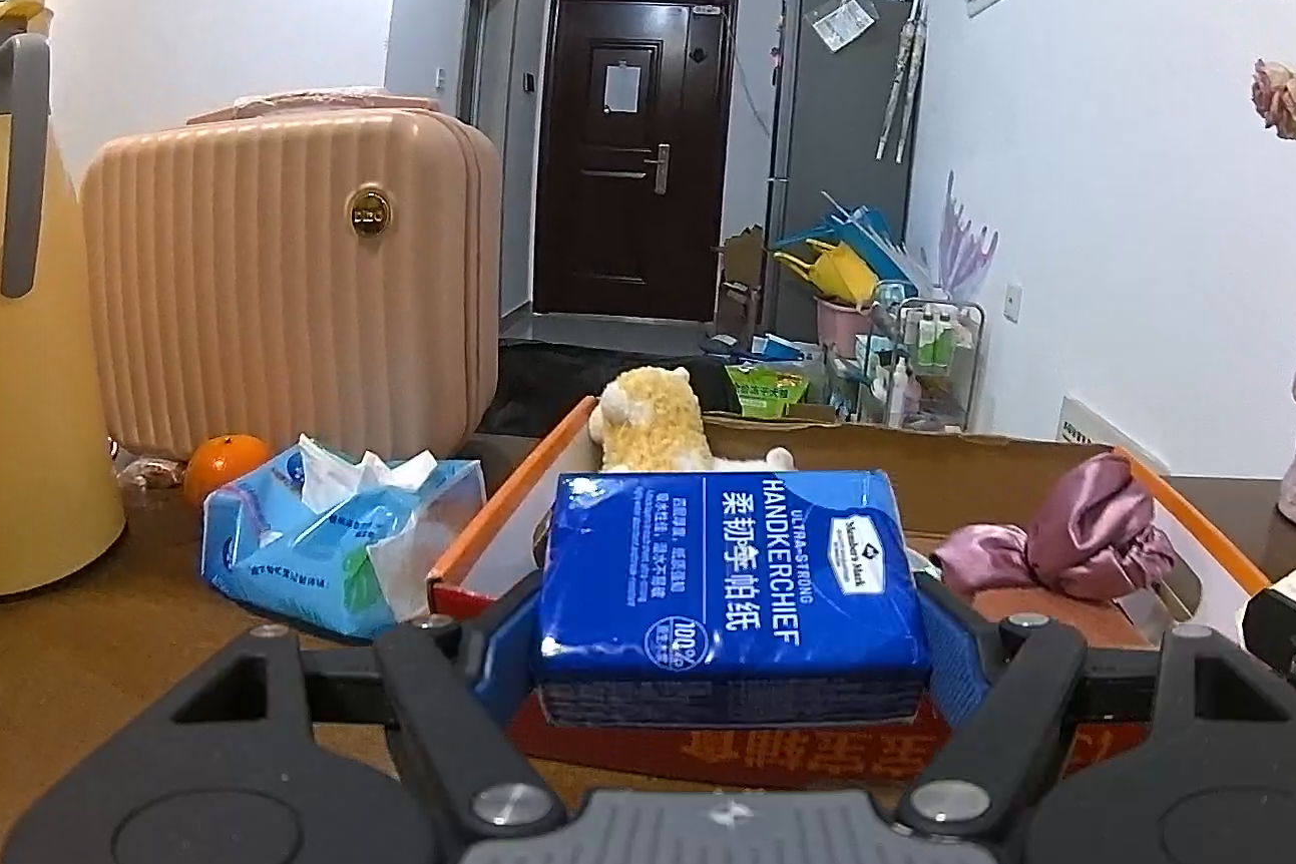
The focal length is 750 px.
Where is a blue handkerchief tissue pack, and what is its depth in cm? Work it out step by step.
Location: (729, 585)
Opposite edges: (537, 600), (914, 595)
Span in pixels = √((914 - 537)² + (600 - 595)²) = 377 px
Actual span ≈ 6.8 cm
Distance = focal length · actual span / span in pixels = 750 · 6.8 / 377 = 13.5 cm
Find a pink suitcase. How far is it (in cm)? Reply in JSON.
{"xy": [288, 275], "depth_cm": 37.9}
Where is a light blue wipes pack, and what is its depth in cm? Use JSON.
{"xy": [338, 535], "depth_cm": 29.6}
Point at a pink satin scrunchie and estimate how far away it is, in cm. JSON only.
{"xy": [1069, 535], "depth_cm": 30.1}
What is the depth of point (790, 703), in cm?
12.1
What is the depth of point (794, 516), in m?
0.145
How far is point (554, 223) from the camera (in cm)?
450.6
